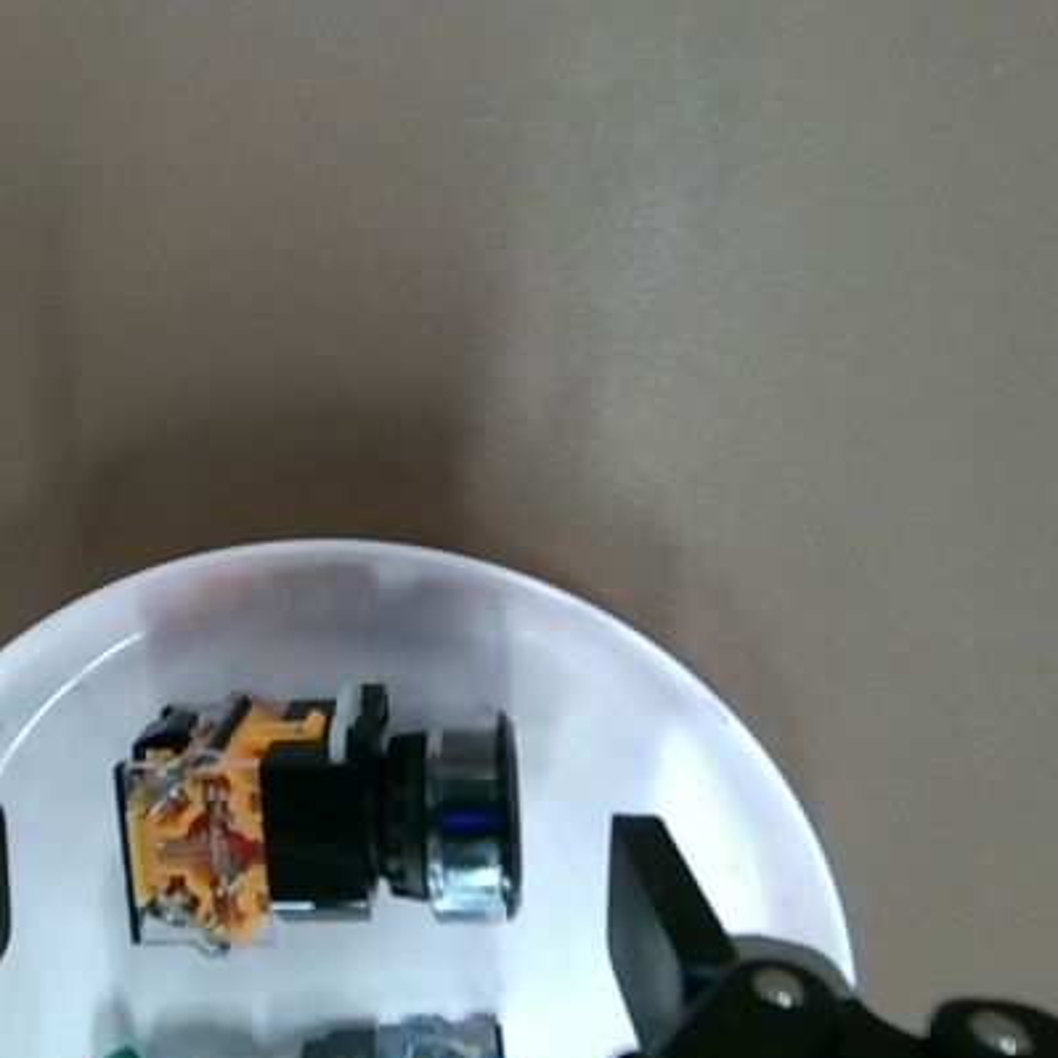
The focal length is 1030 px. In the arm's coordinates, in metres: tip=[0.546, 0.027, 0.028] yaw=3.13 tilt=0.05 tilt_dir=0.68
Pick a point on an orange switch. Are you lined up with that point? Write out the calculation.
Orange switch: pixel (324, 825)
Spot straight below the gripper: (320, 824)
Gap right in the picture ≈ 0.000 m
Gap up in the picture ≈ 0.000 m
Picture right, in the arm's axes = (cos(yaw), sin(yaw)) = (cos(3.13), sin(3.13)) = (-1.000, 0.012)
Picture up, in the arm's axes = (-sin(yaw), cos(yaw)) = (-0.012, -1.000)
Move = gap right × picture right + gap up × picture up = 0.000 × (-1.000, 0.012) + 0.000 × (-0.012, -1.000) = (0.000, 0.000) m
Target = tip + move = (0.546, 0.027) + (0.000, 0.000) = (0.546, 0.027) m
Length of the move = √(0.000² + 0.000²) = 0.000 m
Lined up (within 0.02 m)? 0.000 < 0.02, so yes
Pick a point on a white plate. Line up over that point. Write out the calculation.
White plate: pixel (645, 714)
Spot straight below the gripper: (320, 824)
Gap right in the picture ≈ 0.057 m
Gap up in the picture ≈ 0.013 m
Picture right, in the arm's axes = (cos(yaw), sin(yaw)) = (cos(3.13), sin(3.13)) = (-1.000, 0.012)
Picture up, in the arm's axes = (-sin(yaw), cos(yaw)) = (-0.012, -1.000)
Move = gap right × picture right + gap up × picture up = 0.057 × (-1.000, 0.012) + 0.013 × (-0.012, -1.000) = (-0.057, -0.012) m
Target = tip + move = (0.546, 0.027) + (-0.057, -0.012) = (0.489, 0.015) m
Length of the move = √((-0.057)² + (-0.012)²) = 0.058 m
Lined up before the move (within 0.02 m)? 0.058 ≥ 0.02, so no
